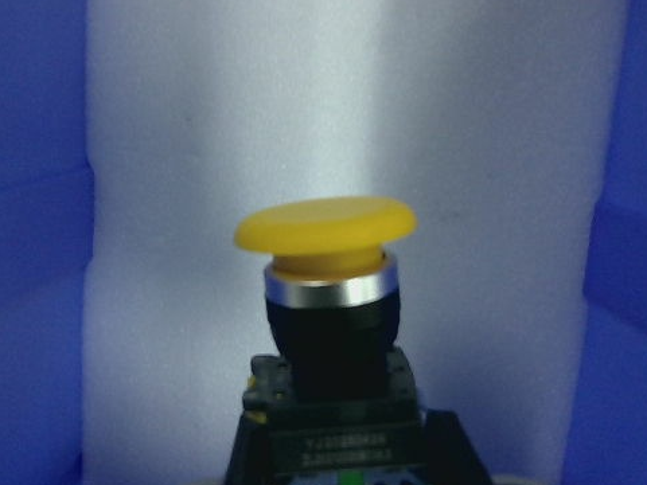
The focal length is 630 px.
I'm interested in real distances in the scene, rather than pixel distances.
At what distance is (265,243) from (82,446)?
13.6 centimetres

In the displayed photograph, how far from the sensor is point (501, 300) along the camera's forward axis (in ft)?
0.714

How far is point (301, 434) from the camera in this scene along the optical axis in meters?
0.137

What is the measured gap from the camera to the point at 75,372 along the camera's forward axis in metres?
0.213

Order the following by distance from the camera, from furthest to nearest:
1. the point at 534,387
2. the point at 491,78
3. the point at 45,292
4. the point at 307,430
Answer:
the point at 534,387 > the point at 491,78 > the point at 45,292 > the point at 307,430

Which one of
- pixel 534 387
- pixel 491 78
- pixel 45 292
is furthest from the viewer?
pixel 534 387

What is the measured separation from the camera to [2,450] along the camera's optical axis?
0.166 m

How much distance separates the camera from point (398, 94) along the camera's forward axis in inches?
8.05

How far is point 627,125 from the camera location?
7.76 inches

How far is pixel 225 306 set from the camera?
0.713 feet

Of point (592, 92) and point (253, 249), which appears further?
point (592, 92)

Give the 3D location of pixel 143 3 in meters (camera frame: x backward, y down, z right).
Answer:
(-0.197, -0.077, -0.058)

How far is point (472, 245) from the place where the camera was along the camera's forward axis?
0.703 ft

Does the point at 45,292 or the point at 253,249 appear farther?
the point at 45,292

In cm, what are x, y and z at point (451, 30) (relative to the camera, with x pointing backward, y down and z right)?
(-20.1, -6.8, 4.1)

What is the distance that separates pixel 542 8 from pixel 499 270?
86 millimetres

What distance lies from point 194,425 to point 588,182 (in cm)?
16.0

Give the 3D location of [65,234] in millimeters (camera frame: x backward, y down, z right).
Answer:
(-189, -2, -79)

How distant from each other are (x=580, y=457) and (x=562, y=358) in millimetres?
34

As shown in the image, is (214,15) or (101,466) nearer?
(214,15)

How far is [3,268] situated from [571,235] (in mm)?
174

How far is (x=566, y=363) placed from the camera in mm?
222

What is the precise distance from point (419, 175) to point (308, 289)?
0.294 ft
